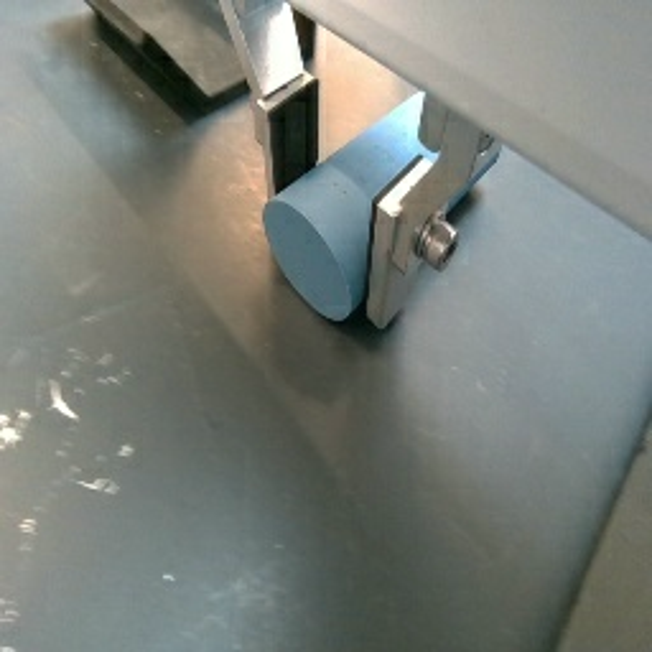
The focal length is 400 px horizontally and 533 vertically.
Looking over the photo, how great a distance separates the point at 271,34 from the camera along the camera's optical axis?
0.432 feet

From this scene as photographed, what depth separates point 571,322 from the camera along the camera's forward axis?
150 mm

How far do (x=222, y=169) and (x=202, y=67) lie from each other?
5.9 centimetres

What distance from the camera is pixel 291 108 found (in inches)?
5.47

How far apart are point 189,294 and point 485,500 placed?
0.111 meters

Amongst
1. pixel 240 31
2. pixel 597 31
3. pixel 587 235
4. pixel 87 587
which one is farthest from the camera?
pixel 587 235

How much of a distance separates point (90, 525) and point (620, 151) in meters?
0.130

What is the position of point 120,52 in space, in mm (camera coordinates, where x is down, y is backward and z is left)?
(-118, -227, 114)

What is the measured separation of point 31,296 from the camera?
5.55 inches

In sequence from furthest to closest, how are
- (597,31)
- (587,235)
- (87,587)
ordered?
1. (587,235)
2. (87,587)
3. (597,31)

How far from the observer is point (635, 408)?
133 millimetres

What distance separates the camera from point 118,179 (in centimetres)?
17.4

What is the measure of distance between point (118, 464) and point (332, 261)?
0.262 ft

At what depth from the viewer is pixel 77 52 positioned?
224 mm

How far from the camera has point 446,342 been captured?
0.467 ft

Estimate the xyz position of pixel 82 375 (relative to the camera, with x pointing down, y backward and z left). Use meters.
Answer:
(0.012, -0.127, 0.076)

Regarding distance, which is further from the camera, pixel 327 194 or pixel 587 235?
pixel 587 235

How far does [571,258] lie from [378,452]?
4.42 inches

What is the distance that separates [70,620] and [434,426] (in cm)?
10.6

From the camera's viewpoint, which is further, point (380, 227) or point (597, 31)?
point (380, 227)

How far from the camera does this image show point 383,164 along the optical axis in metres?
0.147

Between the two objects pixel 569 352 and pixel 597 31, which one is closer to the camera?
pixel 597 31

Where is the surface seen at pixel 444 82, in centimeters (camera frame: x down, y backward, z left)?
(-3.3, -7.2, -2.3)
